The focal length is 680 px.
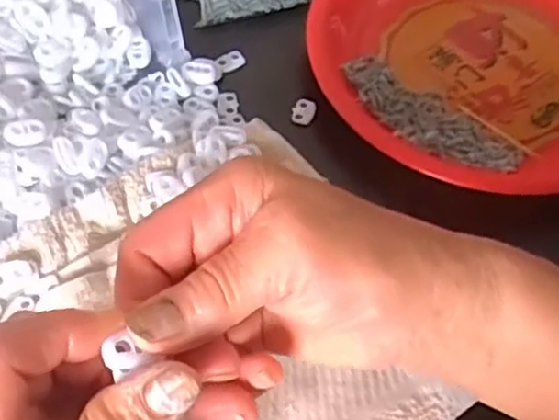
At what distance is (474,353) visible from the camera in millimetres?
260

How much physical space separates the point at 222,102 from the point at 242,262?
227 millimetres

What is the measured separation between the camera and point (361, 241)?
0.760 ft

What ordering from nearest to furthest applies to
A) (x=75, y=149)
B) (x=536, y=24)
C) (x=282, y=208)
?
1. (x=282, y=208)
2. (x=75, y=149)
3. (x=536, y=24)

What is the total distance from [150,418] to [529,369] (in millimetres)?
151

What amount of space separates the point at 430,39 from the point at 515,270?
0.817 feet

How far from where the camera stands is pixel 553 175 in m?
0.392

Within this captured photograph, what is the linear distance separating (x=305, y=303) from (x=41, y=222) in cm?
18.3

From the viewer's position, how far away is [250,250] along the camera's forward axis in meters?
0.225

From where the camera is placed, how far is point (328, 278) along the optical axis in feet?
0.743

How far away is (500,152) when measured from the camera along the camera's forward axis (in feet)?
1.350

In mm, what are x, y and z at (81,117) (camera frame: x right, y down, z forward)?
(-114, -53, 395)

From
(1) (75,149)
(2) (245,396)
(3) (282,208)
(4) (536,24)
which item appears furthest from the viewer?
(4) (536,24)

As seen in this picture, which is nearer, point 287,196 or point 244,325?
point 287,196

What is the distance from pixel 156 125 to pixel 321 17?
0.421ft

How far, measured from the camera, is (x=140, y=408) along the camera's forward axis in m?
0.209

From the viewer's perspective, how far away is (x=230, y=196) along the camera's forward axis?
0.784 feet

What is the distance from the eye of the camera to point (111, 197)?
36.7 centimetres

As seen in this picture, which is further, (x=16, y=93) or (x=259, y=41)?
(x=259, y=41)

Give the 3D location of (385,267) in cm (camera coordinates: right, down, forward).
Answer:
(3.6, 2.0, 23.2)

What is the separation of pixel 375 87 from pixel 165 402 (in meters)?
0.280

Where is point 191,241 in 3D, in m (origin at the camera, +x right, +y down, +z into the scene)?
(-0.031, 0.011, 0.240)

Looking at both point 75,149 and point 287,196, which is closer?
point 287,196
